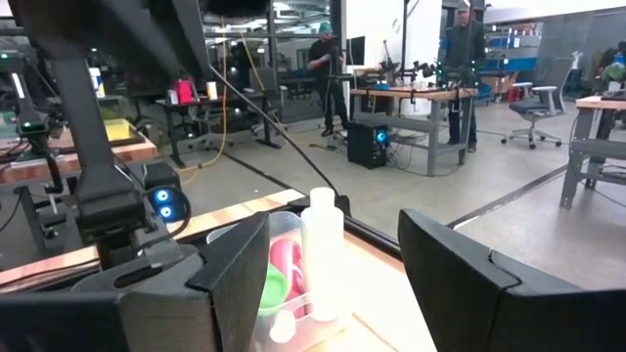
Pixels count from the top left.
Would pixel (x=261, y=128) be farther from the viewpoint than pixel (x=298, y=177)?
Options: No | Yes
Yes
Camera-to-pixel (x=525, y=43) range?
Options: 6.91 m | 4.41 m
4.41 m
How far from the camera would you say pixel (x=497, y=167) is?
Options: 3.41 m | 5.51 m
3.41 m
Say whether pixel (x=289, y=15) is located less than 3 m from the camera that shot this.
Options: No | Yes
No
How far back from the lens is pixel (x=471, y=151)?
Options: 6.42 m | 3.98 m
3.98 m
How far from the camera would you say pixel (x=179, y=109) is?
Options: 1.80 m | 3.79 m
3.79 m
How far does pixel (x=179, y=109) sit from pixel (x=525, y=43)?
Options: 3.04 m | 4.75 m
4.75 m
